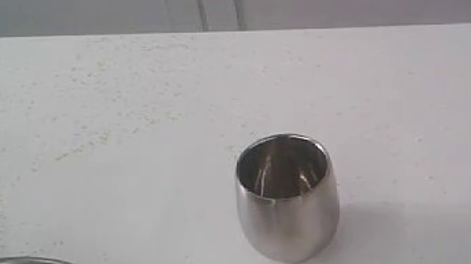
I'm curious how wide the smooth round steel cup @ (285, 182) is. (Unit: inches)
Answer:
Best guess: 2.9 inches.
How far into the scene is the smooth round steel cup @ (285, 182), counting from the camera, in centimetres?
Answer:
It's 50.4 centimetres away.
